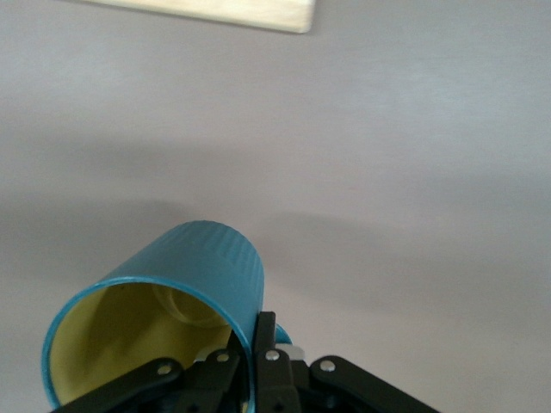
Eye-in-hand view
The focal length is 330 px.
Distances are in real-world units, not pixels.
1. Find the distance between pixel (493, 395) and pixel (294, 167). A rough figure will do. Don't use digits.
Thirty-two centimetres.
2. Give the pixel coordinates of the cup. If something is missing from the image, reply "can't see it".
(164, 318)
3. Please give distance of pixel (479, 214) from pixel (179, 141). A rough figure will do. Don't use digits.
Twenty-eight centimetres.
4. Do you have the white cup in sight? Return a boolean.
False
